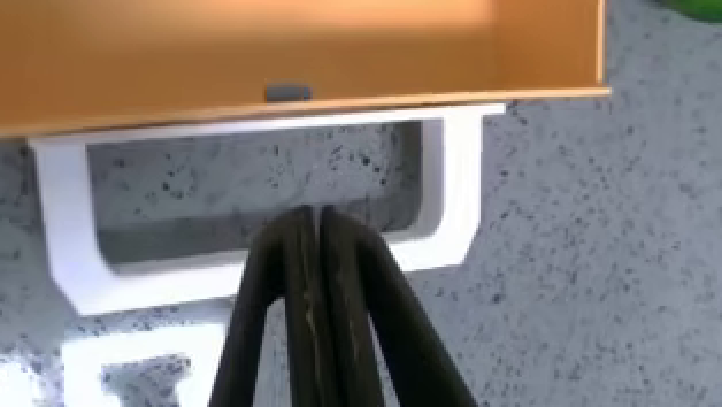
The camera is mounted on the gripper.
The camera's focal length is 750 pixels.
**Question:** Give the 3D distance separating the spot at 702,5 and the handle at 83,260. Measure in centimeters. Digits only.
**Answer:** 24.4

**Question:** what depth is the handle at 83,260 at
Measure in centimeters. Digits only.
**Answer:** 21.0

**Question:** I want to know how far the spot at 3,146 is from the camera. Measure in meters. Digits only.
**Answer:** 0.228

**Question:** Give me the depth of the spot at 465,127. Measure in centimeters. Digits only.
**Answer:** 26.1

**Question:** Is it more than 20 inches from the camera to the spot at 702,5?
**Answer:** no

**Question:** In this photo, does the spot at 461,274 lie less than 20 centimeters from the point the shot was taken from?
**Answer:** no

